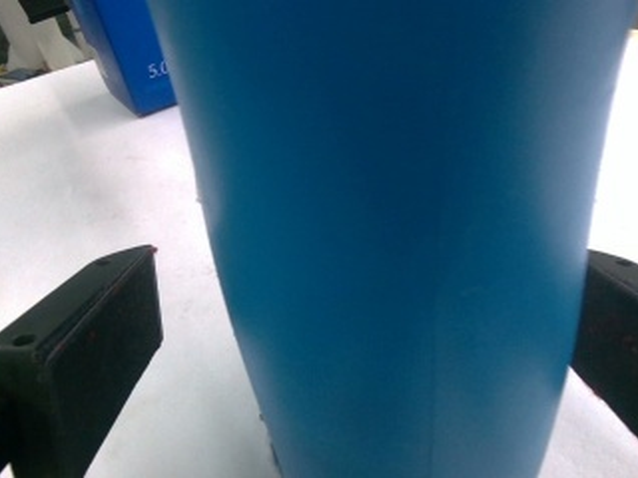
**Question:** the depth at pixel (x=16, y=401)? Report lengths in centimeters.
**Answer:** 6.0 cm

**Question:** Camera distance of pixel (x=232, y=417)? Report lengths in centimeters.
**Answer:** 16.9 cm

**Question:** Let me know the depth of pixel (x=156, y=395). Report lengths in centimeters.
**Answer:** 18.2 cm

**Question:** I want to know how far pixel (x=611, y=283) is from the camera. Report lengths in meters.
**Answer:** 0.080 m

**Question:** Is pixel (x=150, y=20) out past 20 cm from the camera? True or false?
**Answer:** true

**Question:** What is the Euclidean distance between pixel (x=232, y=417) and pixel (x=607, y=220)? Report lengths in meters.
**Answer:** 0.209 m

